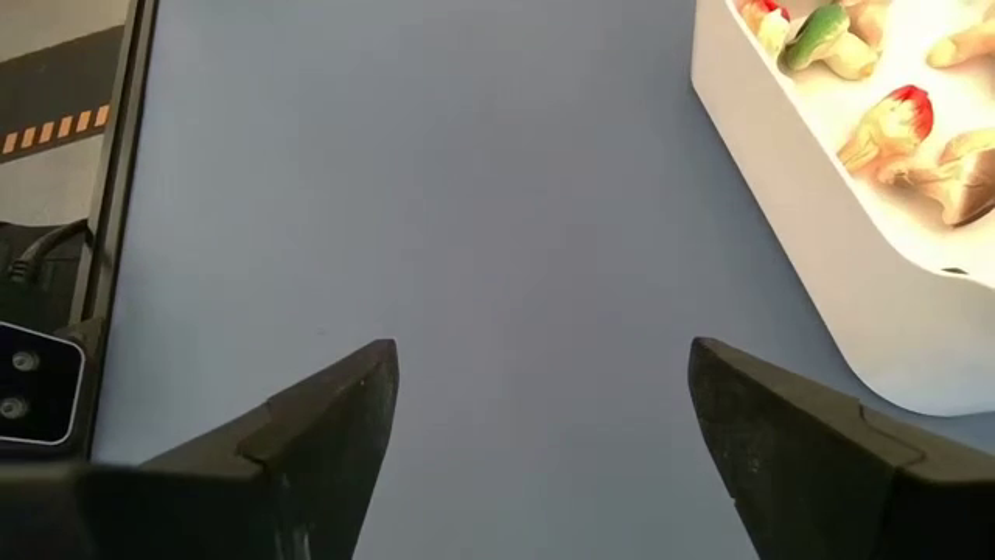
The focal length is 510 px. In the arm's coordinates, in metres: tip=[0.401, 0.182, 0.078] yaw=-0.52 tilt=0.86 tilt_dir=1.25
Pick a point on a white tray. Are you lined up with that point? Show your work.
White tray: pixel (841, 234)
Going straight down, the gripper lands at: (578, 432)
Gap right in the image ≈ 0.084 m
Gap up in the image ≈ 0.047 m
Image right, in the arm's axes = (cos(yaw), sin(yaw)) = (cos(-0.52), sin(-0.52)) = (0.868, -0.497)
Image up, in the arm's axes = (-sin(yaw), cos(yaw)) = (0.497, 0.868)
Move = gap right × image right + gap up × image up = 0.084 × (0.868, -0.497) + 0.047 × (0.497, 0.868) = (0.096, -0.001) m
Target = tip + move = (0.401, 0.182) + (0.096, -0.001) = (0.497, 0.181) m
Distance to move = √(0.096² + (-0.001)²) = 0.096 m
Lined up (within 0.02 m)? 0.096 ≥ 0.02, so no
